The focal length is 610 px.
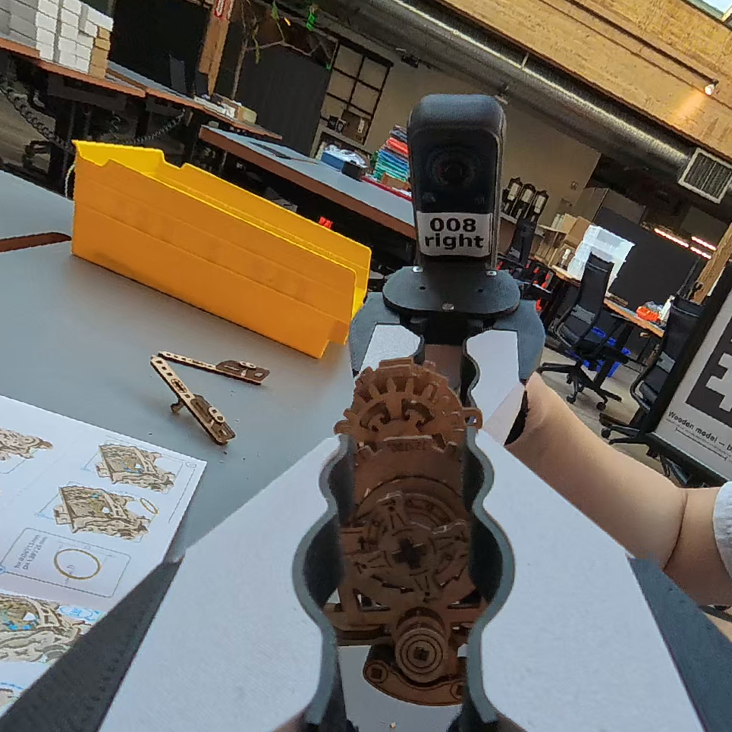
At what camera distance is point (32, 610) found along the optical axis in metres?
0.23

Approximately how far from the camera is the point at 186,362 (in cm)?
52.6

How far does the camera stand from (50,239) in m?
0.69

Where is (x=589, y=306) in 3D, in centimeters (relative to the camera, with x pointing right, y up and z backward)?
(170.5, 39.7, -467.6)

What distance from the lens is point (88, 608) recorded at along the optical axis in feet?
0.81

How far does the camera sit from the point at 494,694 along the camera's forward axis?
0.07 m

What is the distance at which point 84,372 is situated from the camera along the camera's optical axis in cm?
44.9

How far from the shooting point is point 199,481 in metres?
0.37

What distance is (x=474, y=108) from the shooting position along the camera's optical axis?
0.30 m

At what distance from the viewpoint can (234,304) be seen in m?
0.67

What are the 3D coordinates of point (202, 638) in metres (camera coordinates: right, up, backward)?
(-0.022, -0.037, -0.077)

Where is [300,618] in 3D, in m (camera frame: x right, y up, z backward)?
(-0.009, -0.035, -0.079)
